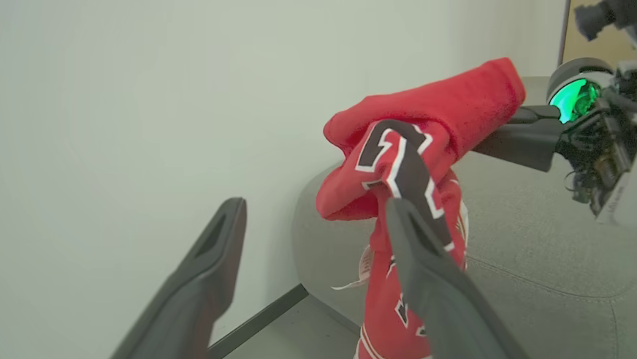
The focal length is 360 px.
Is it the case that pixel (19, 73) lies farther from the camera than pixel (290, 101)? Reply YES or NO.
NO
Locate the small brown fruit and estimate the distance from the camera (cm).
I can't see the small brown fruit here.
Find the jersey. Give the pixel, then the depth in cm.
(419, 123), 19.9 cm
